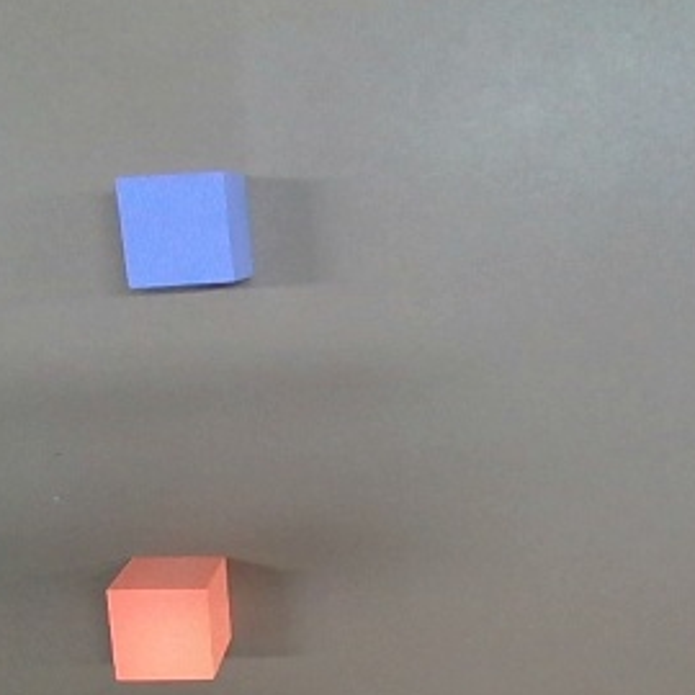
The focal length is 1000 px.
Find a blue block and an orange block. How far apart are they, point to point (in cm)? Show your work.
Blue block: at (189, 217), depth ~ 54.5 cm
Orange block: at (171, 603), depth ~ 60.5 cm
Gap in the image plane ~ 22.1 cm
Depth gap = 60.5 - 54.5 = 6.0 cm
Straight-line distance = sqrt(gap in the image plane**2 + depth gap**2) = sqrt(22.1**2 + 6.0**2) = 22.9 cm
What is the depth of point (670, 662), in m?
0.668
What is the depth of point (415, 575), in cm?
65.5
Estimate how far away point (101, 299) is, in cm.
61.4
